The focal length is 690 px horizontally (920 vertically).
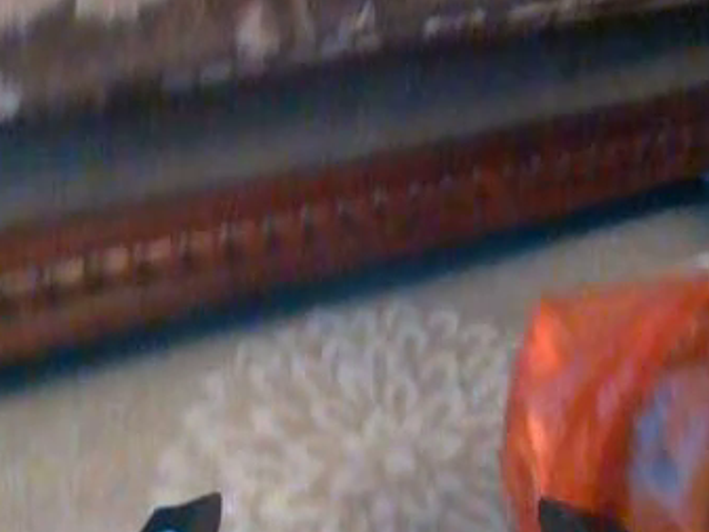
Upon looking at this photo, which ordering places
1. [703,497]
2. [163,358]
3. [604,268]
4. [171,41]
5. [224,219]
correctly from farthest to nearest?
[604,268], [163,358], [224,219], [171,41], [703,497]

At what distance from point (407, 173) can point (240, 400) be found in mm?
246

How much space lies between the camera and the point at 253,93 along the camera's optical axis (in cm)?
63.6

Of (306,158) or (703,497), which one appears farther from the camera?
(306,158)

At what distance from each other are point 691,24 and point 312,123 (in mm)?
480

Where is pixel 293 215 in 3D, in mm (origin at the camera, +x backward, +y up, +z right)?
(-678, 37, -60)

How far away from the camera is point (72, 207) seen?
23.75 inches

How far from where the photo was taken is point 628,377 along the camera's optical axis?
26.3 centimetres

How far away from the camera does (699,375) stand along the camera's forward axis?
0.26 metres

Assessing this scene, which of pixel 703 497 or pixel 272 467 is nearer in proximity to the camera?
pixel 703 497

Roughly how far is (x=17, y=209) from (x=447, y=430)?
16.37 inches

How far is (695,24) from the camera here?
0.82 meters

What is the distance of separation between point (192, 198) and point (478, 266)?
39.5cm

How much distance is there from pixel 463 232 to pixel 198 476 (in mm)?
348

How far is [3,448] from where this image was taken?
0.64m

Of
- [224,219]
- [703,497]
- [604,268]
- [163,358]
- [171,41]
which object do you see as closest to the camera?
[703,497]

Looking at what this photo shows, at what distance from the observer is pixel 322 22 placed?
1.809 feet

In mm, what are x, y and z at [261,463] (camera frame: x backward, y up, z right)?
(-621, -136, -84)

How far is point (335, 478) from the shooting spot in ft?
1.99

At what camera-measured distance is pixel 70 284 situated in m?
0.61

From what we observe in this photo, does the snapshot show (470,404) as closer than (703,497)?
No

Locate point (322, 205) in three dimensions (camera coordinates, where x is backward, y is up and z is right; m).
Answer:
(-0.690, 0.046, -0.032)

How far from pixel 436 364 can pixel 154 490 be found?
0.30m
